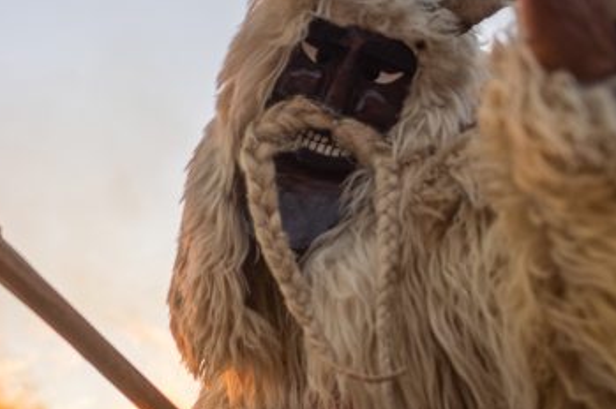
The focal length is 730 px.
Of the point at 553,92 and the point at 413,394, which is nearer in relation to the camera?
the point at 553,92

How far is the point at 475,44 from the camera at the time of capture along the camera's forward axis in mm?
2264

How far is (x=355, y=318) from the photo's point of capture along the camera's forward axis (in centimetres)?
178

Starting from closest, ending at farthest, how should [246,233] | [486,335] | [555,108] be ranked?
1. [555,108]
2. [486,335]
3. [246,233]

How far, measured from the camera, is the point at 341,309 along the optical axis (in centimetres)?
180

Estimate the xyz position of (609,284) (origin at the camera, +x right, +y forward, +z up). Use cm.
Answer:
(52, 142, -15)

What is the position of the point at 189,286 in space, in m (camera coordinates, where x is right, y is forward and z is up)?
(-0.33, 1.99, -0.23)

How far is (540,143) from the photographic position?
1423 mm

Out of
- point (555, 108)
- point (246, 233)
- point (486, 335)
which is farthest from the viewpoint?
point (246, 233)

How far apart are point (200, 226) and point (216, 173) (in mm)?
173

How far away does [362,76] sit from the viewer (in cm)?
211

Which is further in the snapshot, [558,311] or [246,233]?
[246,233]

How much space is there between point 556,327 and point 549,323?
0.06ft

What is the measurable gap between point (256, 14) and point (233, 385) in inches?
43.0

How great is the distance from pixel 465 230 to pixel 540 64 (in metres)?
0.46

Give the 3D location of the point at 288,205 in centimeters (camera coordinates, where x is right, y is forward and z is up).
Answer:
(-6, 199, 0)

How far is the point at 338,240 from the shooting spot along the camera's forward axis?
193 centimetres

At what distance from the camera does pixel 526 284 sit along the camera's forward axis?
155 cm

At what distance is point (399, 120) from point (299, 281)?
21.1 inches

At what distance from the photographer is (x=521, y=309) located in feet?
5.14

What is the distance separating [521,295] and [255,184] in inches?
28.2

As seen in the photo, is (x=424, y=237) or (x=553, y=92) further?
(x=424, y=237)

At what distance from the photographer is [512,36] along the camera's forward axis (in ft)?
5.21
